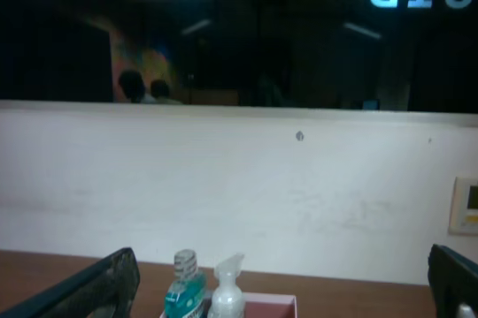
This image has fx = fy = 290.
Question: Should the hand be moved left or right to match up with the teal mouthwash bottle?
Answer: left

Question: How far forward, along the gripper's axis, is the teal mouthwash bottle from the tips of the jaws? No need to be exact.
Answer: 8in

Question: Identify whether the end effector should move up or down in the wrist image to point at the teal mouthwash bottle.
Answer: down

